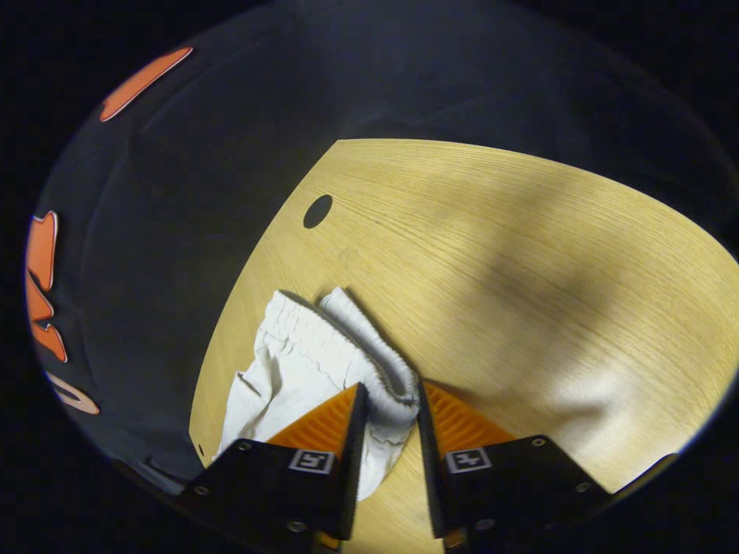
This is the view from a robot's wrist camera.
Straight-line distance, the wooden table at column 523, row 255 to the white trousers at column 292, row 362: 20.2 cm.
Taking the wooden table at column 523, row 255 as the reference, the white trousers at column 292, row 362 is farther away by 6.7 cm.
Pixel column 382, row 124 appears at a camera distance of 40.0 cm.
